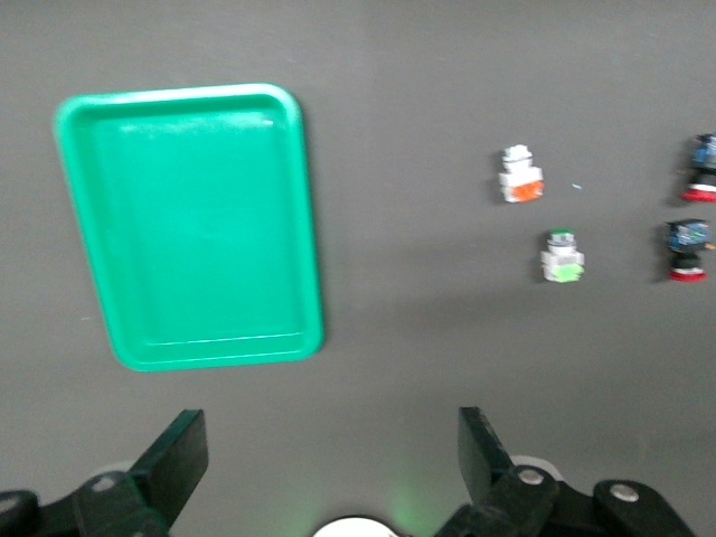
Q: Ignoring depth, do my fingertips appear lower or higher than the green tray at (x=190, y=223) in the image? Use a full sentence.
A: In the image, the fingertips appear lower than the green tray at (x=190, y=223).
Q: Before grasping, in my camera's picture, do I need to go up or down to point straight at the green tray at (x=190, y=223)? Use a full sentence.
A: In the wrist camera frame, the gripper points at the green tray at (x=190, y=223) by going up.
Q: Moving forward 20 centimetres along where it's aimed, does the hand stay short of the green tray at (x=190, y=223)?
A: yes
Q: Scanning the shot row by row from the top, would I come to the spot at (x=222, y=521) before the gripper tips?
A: No.
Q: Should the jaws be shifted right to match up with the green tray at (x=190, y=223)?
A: no
